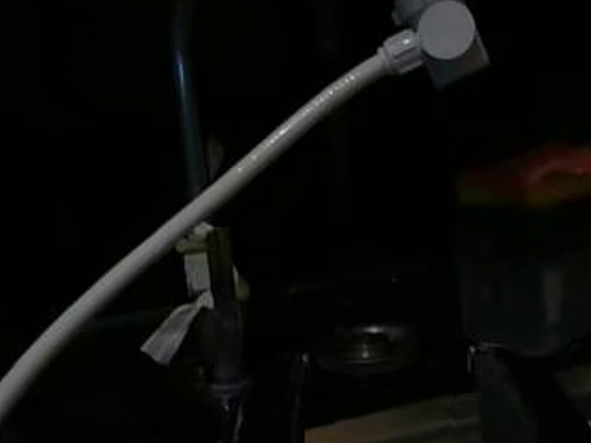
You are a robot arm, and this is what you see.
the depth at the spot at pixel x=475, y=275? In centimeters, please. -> Roughly 56 cm.
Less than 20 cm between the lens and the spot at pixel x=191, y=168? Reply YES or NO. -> NO.
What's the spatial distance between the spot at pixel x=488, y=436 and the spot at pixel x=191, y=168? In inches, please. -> Roughly 16 in.
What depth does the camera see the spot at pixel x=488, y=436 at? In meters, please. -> Roughly 0.10 m.
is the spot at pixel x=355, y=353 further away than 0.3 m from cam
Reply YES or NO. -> YES.
